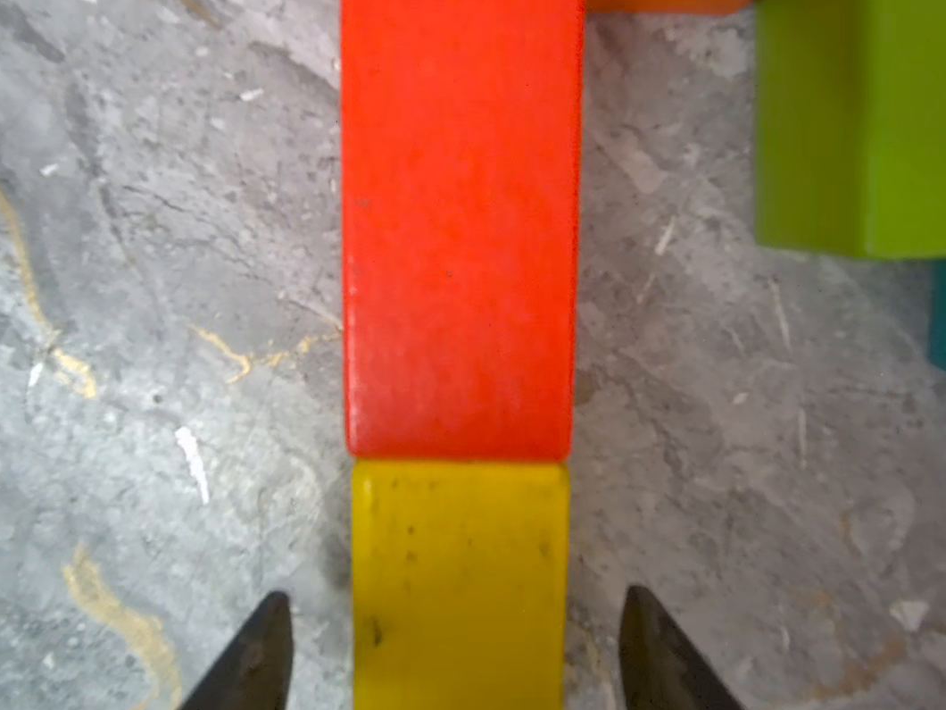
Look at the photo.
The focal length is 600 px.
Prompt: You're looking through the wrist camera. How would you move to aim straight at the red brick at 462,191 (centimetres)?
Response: left 0.1 centimetres and up 6.4 centimetres

